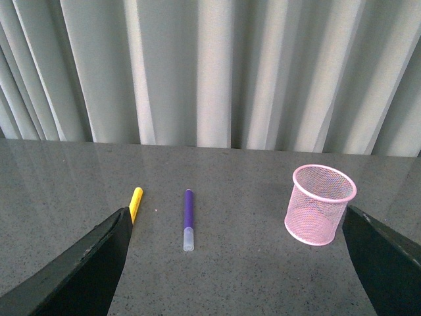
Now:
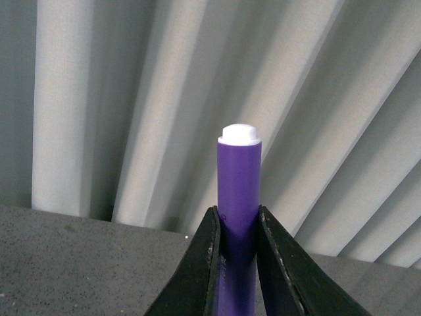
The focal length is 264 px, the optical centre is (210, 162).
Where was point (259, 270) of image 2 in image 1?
on the gripper
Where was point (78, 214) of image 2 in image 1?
[226, 146]
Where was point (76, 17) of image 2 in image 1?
[222, 31]
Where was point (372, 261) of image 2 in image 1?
out of view
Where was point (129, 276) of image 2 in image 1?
[266, 170]
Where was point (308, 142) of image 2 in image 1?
[372, 70]
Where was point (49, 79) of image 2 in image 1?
[209, 67]
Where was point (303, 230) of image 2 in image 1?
[381, 139]
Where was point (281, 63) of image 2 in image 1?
[341, 21]
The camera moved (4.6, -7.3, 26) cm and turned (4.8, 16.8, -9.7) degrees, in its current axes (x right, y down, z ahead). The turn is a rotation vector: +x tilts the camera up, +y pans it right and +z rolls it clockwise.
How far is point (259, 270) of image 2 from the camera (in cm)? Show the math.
In image 1: it moves with the camera, so can't triangulate
Depth by eye: about 8.5 cm
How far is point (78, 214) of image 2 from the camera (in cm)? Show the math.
In image 1: (226, 146)
Lens distortion: small
With the camera's turn undone = (226, 146) rotated by (-4.8, -16.8, 9.7) degrees = (148, 164)
Shift in x = 148 - 78 = 70 px
Pixels from centre = 148 - 210 = -62 px
Depth = (focal length * move right - pixels from centre * move ahead) / shift = (264 * 4.6 - (-62) * 26) / 70 = (1214.4 - (-1612)) / 70 = 2826.4 / 70 = 40.4 cm
